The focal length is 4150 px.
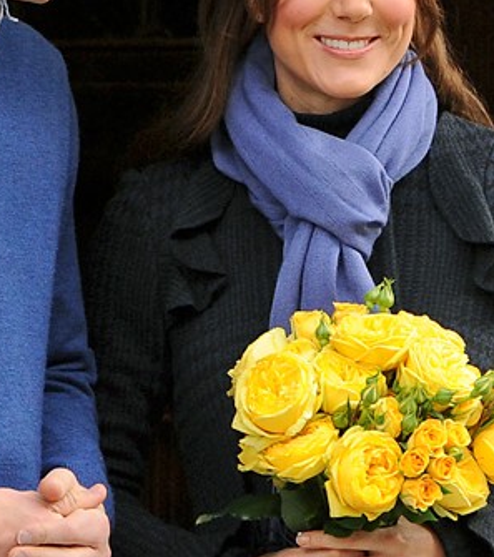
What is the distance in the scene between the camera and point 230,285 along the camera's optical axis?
5449mm

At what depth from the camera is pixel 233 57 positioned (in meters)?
5.74

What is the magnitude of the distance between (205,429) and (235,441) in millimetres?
74

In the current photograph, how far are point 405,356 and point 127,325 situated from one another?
2.75ft

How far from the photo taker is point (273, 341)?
16.0 ft

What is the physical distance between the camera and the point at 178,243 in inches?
215

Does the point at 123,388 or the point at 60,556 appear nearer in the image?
the point at 60,556

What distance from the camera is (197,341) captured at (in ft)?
17.7

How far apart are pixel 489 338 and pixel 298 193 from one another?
0.31 metres

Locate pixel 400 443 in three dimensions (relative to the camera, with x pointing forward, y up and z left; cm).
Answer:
(470, -19, -17)

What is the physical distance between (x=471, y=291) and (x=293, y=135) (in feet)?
1.02

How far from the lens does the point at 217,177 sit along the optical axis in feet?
18.4

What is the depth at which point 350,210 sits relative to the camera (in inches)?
207

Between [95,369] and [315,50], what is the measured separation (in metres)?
0.51

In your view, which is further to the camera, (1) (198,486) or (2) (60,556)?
(1) (198,486)

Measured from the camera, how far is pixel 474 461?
4754mm

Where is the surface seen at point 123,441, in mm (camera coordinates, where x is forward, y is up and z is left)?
(5468, -215, 162)

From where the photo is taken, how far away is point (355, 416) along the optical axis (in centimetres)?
472

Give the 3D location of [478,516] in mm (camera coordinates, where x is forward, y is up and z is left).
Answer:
(5095, -292, -284)

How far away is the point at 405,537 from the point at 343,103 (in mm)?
804
